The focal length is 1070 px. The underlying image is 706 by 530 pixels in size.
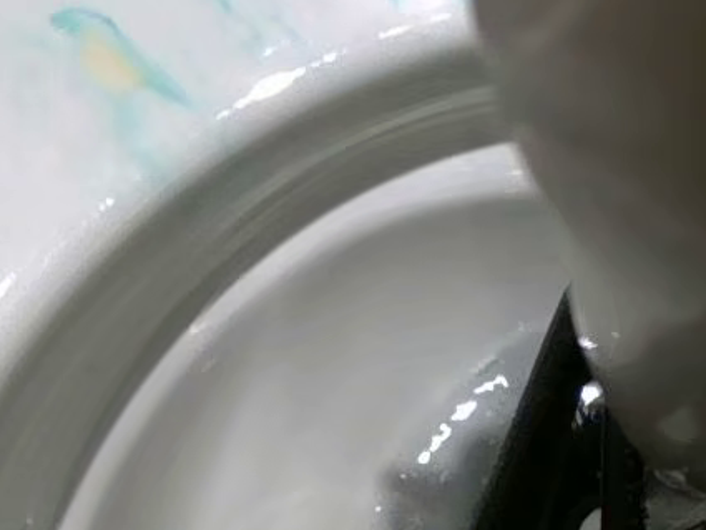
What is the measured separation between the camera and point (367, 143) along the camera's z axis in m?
0.256

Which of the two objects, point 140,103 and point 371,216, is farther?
point 371,216

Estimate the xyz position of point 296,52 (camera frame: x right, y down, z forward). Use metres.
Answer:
(-0.010, -0.042, 0.223)

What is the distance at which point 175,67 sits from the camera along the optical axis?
0.225 meters

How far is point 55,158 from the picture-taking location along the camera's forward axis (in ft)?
0.739

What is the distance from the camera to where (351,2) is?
0.732 ft

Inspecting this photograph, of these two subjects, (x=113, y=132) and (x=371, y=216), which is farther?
(x=371, y=216)

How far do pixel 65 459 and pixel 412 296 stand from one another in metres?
0.101

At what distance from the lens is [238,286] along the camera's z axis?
28.6 centimetres

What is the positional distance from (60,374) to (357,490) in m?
0.127

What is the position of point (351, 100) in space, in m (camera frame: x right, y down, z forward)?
(0.001, -0.035, 0.236)

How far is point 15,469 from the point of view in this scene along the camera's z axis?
25.1 cm

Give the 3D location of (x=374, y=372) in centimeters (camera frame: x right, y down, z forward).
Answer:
(0.7, 3.2, 33.1)

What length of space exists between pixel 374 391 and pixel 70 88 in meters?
0.143

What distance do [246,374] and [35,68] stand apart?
0.346 feet

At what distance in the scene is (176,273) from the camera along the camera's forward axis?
260 mm

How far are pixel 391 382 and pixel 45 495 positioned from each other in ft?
0.350

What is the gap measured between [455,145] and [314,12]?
0.196 feet

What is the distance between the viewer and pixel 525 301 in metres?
0.333

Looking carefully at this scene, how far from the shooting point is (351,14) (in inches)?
8.77
